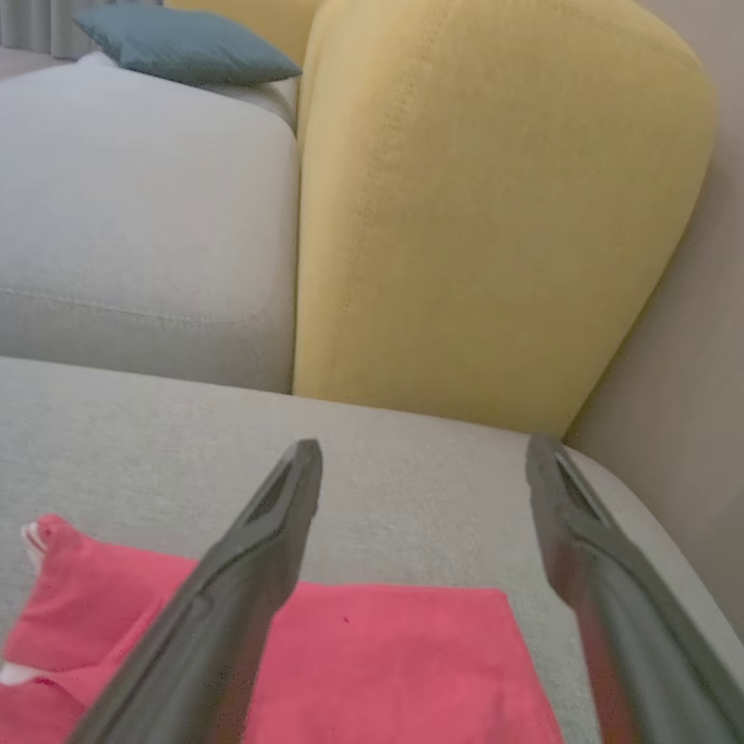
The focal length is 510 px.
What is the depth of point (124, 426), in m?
0.292
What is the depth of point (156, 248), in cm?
51.7
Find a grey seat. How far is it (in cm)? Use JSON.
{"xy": [45, 220], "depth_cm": 48.3}
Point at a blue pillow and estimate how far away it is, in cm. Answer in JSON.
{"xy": [192, 48], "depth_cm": 125.6}
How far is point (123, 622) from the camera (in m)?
0.173
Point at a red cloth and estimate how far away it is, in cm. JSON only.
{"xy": [395, 664], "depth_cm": 19.2}
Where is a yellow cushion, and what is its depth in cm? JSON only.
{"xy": [504, 156], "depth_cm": 36.9}
